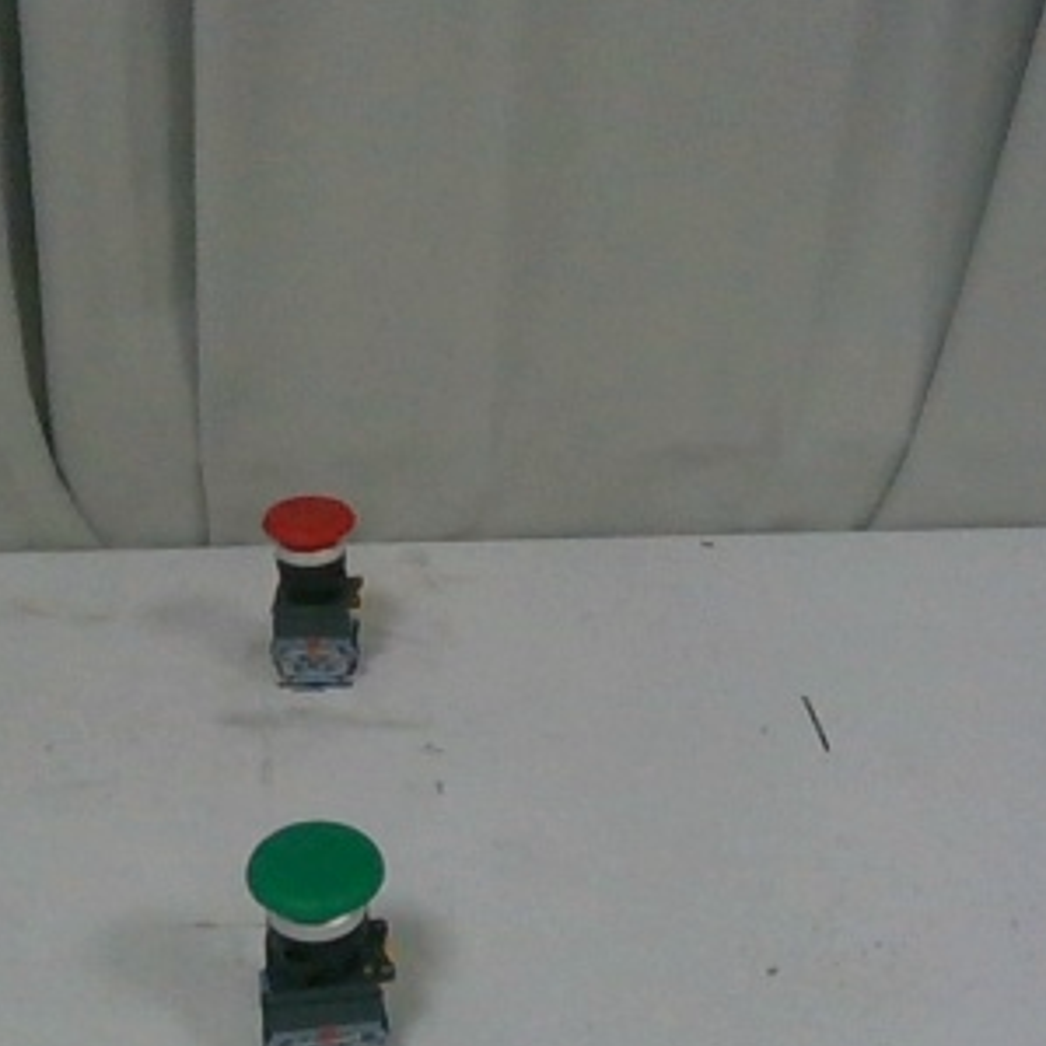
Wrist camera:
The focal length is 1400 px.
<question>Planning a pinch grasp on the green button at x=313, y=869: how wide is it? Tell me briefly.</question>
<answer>The estimated width of the green button at x=313, y=869 is 3.6 centimeters.</answer>
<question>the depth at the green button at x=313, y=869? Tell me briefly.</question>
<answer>The estimated depth of the green button at x=313, y=869 from the camera is 37.8 centimeters.</answer>
